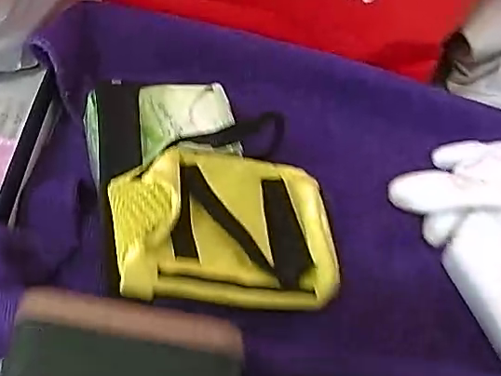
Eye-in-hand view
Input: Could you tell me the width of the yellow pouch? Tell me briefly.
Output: The yellow pouch: about 10.0 centimeters.
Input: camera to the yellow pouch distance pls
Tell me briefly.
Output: Roughly 25.2 centimeters from the viewpoint.
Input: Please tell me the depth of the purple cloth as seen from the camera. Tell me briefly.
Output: Around 27.4 centimeters.
